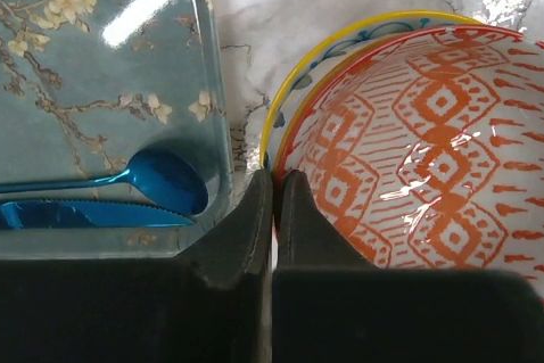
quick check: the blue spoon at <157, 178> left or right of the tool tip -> left
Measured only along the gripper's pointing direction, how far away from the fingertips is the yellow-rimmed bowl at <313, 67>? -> 1.4 in
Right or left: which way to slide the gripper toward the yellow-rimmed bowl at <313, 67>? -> right
